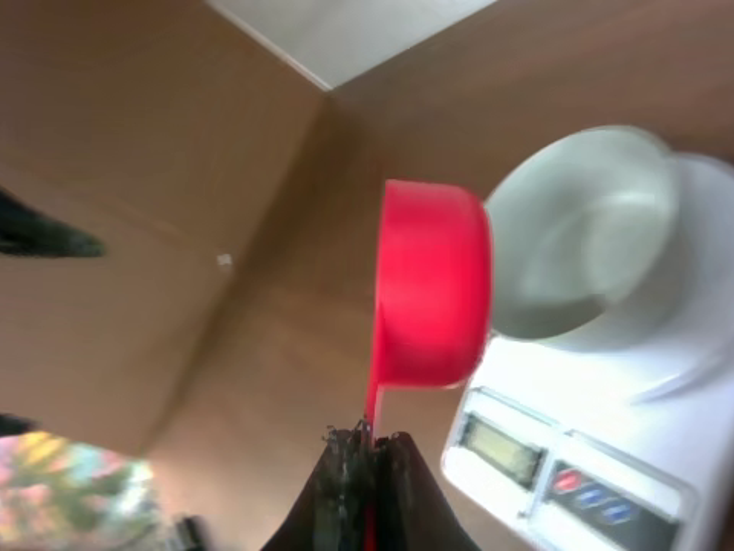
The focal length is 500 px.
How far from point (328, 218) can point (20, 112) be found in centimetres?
54.9

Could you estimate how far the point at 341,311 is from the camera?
56.5 centimetres

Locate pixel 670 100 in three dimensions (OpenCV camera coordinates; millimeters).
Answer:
(208, -120, 331)

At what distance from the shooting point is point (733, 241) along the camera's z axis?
21.9 centimetres

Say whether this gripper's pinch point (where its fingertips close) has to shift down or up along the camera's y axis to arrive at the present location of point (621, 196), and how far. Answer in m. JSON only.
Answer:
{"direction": "up", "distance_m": 0.078}

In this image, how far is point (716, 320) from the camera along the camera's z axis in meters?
0.211

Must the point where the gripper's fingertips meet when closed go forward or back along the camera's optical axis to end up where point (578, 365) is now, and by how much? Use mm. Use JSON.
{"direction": "forward", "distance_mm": 160}

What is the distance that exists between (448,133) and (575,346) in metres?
0.379

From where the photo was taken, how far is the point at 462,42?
0.637m

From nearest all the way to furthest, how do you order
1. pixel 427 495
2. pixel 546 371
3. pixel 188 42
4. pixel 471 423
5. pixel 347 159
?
pixel 427 495
pixel 546 371
pixel 471 423
pixel 347 159
pixel 188 42

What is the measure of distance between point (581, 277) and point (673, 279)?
60 mm

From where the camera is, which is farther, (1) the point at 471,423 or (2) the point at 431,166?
(2) the point at 431,166

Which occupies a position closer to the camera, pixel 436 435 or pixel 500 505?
pixel 500 505

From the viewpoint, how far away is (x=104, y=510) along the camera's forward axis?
7.526ft

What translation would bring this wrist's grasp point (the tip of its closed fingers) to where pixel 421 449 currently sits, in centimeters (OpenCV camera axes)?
(3.8, 9.5, 27.6)

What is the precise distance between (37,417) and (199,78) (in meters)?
0.659

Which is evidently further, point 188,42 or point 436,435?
point 188,42

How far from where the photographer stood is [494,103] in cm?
50.9

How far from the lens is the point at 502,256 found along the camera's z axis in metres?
0.300

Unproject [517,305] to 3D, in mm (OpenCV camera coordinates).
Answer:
(88, 17, 288)

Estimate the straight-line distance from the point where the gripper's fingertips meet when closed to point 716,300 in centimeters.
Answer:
19.5

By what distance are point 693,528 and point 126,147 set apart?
95.1 centimetres

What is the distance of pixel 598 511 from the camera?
23.3cm

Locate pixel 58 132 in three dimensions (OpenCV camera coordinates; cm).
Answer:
(-51.8, -24.1, 84.4)

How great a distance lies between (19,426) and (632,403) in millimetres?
293

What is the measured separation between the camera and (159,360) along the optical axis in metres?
0.927

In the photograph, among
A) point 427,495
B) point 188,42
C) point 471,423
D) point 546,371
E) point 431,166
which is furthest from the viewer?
point 188,42
